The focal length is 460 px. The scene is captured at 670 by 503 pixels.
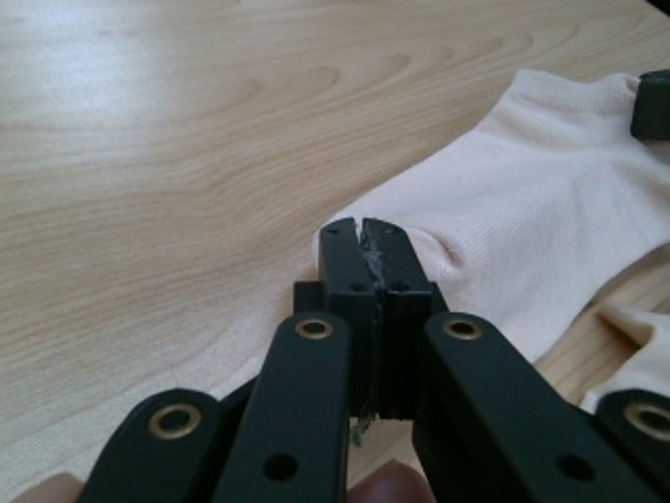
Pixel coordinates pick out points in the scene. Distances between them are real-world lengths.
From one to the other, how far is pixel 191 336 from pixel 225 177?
0.199 feet

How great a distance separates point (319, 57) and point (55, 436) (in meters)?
0.189

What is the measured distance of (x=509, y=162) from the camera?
0.583ft

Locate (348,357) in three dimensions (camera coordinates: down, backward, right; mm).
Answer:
(16, -67, 2)

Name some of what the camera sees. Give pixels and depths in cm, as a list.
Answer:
- fabric (499, 242): 13.6 cm

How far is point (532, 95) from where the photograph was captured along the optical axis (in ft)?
0.651

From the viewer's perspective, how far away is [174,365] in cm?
11.7

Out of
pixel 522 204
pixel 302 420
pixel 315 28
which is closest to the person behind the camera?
pixel 302 420

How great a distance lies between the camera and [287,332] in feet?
0.237

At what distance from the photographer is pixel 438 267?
12.3 cm

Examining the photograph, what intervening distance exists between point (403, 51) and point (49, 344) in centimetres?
21.7

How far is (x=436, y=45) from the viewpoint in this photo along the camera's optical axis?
261 mm

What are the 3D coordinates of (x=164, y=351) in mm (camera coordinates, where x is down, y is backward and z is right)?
(26, -118, -45)

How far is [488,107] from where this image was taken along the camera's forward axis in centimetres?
23.8

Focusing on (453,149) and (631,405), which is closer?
(631,405)

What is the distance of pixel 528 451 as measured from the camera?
0.051 m

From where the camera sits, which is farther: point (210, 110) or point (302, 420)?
point (210, 110)
